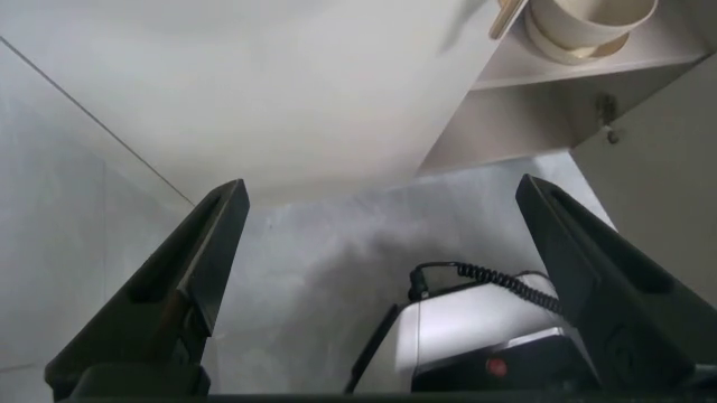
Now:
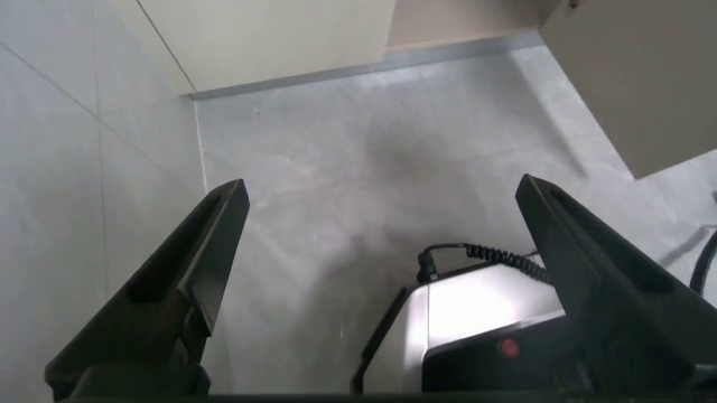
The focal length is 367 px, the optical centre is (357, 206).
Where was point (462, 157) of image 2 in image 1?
hidden
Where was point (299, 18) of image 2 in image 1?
[325, 164]
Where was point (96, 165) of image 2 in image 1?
out of view
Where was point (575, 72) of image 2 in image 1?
[612, 204]
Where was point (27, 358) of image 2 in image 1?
out of view
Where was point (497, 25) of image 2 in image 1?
[529, 143]
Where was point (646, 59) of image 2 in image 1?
[699, 221]
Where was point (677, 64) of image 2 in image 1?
out of view
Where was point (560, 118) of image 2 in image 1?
hidden
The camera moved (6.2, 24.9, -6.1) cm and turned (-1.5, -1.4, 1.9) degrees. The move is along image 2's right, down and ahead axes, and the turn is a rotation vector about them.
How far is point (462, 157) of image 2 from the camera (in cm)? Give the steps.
Match in image 1: hidden, so can't triangulate
Depth ≈ 87.3 cm
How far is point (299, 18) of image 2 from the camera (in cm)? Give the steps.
Match in image 1: (325, 164)
Lens distortion: small
With the camera's turn undone = (325, 164) rotated by (1.5, 1.4, -1.9) degrees = (332, 155)
Parallax in y = 155 - 18 = 137 px
Pixels from centre = 155 - 206 = -51 px
Depth = (focal length * move down - pixels from centre * move ahead) / parallax = (367 * 24.9 - (-51) * (-6.1)) / 137 = (9138.3 - 311.1) / 137 = 8827.2 / 137 = 64.4 cm
